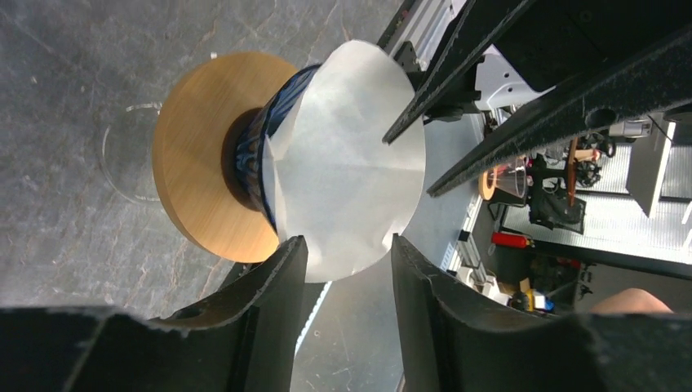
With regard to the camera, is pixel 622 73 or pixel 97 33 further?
pixel 97 33

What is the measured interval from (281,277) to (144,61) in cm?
26.8

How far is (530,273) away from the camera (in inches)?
187.70

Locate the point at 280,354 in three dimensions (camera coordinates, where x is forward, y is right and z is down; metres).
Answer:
(0.087, -0.018, 0.039)

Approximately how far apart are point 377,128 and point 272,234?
0.310ft

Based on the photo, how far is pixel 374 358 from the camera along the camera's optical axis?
619 mm

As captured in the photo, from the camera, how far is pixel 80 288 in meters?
0.260

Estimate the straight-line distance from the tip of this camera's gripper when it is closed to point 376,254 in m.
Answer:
0.030

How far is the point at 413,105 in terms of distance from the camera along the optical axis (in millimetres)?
160

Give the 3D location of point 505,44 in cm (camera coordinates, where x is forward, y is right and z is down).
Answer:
(17.5, 7.7, -7.6)

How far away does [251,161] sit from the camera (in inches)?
6.26

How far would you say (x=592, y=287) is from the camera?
4.242 m

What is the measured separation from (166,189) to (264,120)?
0.204 ft

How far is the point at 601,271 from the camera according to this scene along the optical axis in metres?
4.135

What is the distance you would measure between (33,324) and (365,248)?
141 millimetres

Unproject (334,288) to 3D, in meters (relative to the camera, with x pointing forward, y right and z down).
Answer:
(0.506, -0.025, 0.132)

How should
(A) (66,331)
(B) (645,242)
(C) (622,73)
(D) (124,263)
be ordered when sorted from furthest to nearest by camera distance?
(B) (645,242)
(D) (124,263)
(C) (622,73)
(A) (66,331)

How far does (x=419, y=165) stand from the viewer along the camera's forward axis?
197 mm

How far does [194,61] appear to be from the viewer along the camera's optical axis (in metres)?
0.312

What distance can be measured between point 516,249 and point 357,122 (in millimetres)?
5049

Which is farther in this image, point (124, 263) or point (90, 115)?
point (124, 263)

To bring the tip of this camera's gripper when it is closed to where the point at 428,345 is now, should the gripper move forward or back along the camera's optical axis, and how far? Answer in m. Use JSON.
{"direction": "back", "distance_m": 0.078}

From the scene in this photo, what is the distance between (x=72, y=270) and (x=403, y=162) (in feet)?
0.827

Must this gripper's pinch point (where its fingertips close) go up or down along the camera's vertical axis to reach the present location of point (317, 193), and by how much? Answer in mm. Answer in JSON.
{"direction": "up", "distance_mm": 20}

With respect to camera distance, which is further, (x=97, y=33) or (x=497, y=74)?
(x=497, y=74)

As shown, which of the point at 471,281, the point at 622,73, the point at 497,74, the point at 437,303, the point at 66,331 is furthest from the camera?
the point at 471,281

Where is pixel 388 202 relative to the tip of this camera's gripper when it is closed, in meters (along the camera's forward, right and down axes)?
(0.033, 0.021, -0.016)
